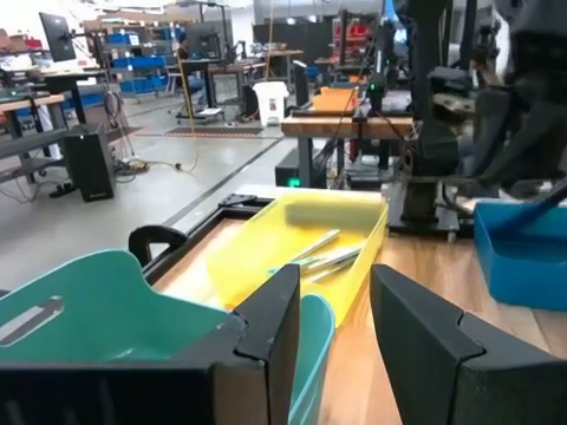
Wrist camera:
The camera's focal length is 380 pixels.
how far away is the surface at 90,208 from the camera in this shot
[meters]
3.12
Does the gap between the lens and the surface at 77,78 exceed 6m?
no
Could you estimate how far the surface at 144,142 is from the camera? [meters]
5.02
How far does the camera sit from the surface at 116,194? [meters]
3.38
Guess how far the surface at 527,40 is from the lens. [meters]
0.28
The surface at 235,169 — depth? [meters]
3.78
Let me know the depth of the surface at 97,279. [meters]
0.39
